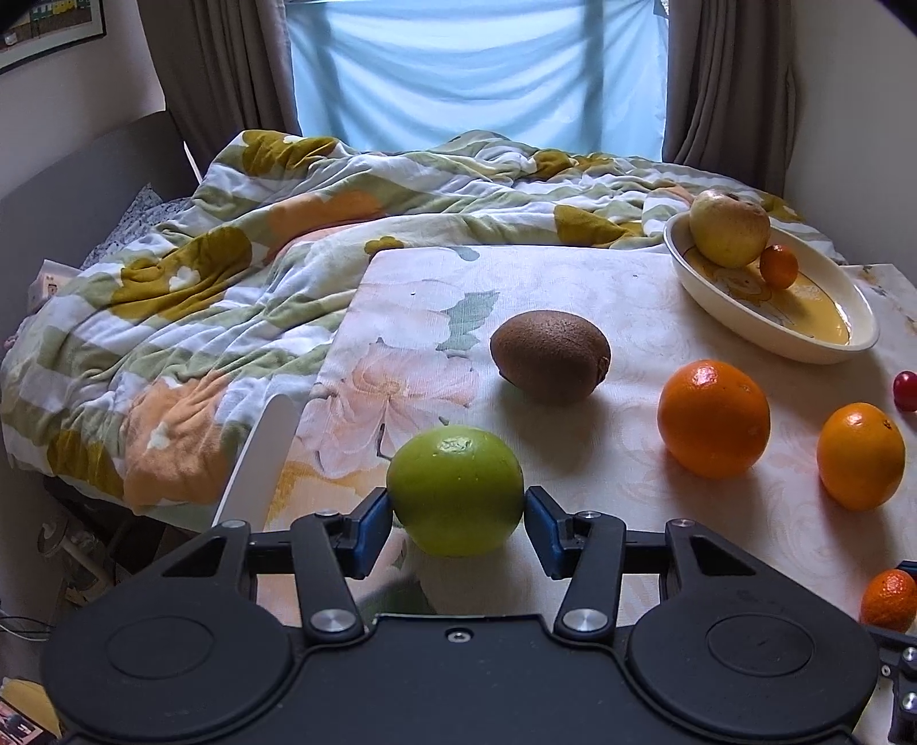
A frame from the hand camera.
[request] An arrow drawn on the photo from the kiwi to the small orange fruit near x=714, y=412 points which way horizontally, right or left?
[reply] Right
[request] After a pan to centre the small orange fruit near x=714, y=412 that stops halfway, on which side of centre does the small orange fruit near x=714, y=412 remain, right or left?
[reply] Right
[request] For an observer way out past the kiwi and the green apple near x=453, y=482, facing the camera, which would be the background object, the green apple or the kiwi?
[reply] The green apple
